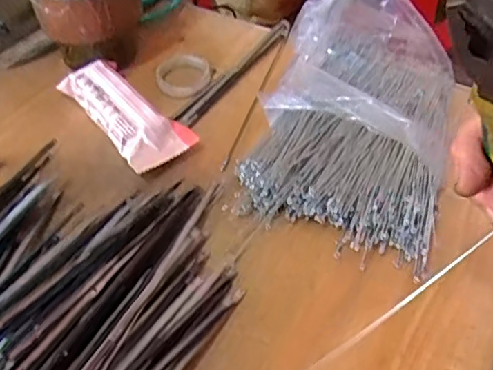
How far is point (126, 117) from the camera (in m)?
0.39
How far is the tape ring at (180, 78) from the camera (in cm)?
45.5
